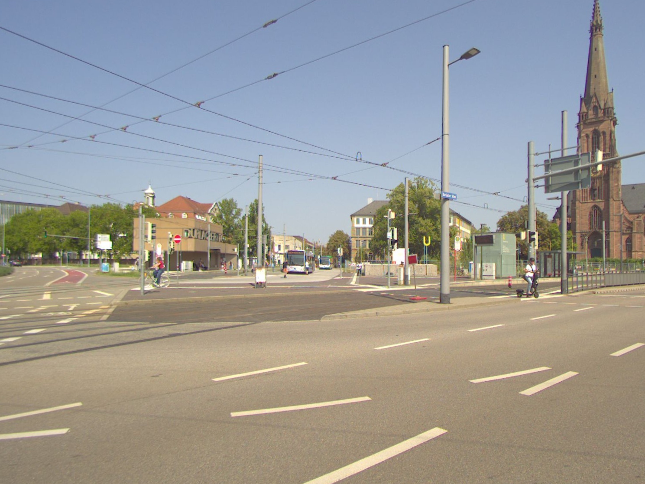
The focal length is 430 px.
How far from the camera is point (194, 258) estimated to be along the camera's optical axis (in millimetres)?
68569

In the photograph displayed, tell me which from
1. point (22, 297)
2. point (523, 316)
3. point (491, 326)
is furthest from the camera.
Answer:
point (22, 297)

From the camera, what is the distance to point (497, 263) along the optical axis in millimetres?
38450

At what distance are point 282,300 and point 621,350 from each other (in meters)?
11.8

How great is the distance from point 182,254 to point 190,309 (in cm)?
5651

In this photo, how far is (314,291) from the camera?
21177 millimetres

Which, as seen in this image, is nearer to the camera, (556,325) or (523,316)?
(556,325)

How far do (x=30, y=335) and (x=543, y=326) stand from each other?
35.9 feet

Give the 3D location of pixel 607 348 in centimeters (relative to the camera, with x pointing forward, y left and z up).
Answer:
(675, -469, -168)

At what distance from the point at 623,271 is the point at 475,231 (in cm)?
1398

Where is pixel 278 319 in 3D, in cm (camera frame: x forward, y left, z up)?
(1121, 114, -197)

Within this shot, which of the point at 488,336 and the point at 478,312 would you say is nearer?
the point at 488,336

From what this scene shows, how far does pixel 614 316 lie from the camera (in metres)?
10.7

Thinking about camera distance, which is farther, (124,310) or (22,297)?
(22,297)

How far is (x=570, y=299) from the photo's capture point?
1560cm

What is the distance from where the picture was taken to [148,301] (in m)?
16.0

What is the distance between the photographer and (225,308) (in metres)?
13.8

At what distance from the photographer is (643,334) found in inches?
316

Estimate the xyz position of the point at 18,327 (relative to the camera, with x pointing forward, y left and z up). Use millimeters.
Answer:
(9793, 6731, -1831)

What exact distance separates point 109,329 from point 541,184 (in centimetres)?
1842

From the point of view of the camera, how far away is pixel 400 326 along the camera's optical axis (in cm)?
947

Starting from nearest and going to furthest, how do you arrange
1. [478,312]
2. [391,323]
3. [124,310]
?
1. [391,323]
2. [478,312]
3. [124,310]

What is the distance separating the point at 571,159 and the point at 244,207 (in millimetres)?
33303
